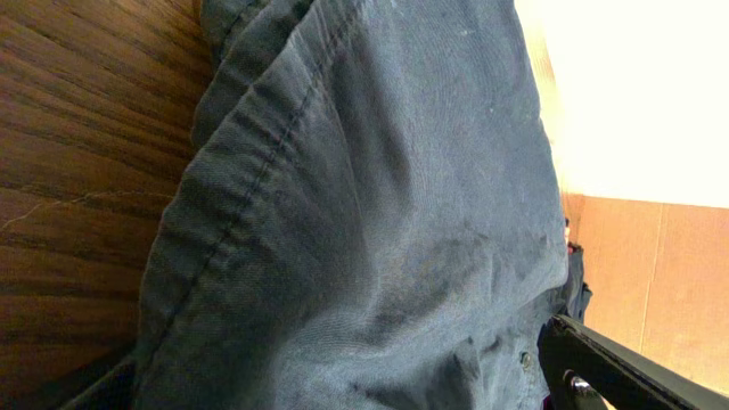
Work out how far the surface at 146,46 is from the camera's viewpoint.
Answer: approx. 8.3 cm
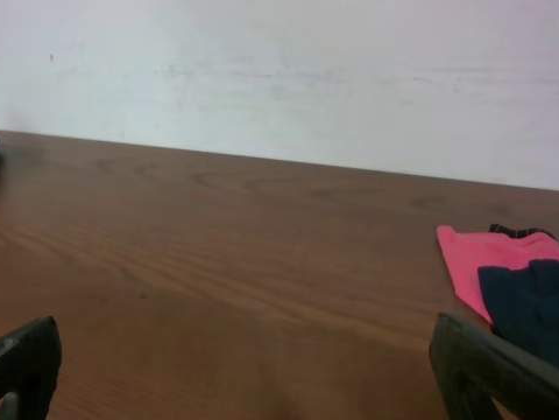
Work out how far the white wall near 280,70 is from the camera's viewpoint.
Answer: approx. 58.5 cm
